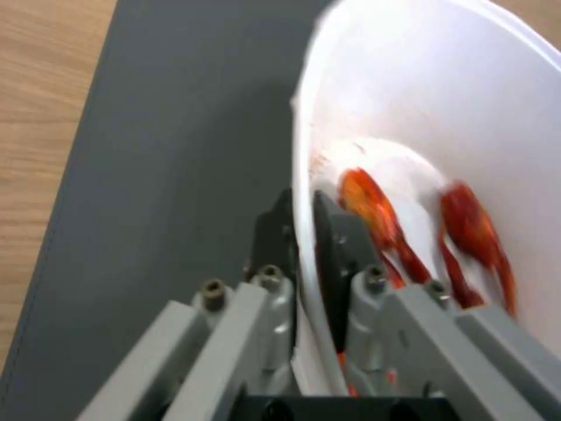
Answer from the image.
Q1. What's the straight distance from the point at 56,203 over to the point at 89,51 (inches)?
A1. 3.9 in.

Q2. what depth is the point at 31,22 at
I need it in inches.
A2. 8.2 in.

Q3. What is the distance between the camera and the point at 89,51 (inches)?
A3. 8.4 in.

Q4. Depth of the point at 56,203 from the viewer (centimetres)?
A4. 16.7 cm.

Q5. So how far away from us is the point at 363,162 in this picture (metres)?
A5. 0.222 m.

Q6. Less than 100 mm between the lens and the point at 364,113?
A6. No.

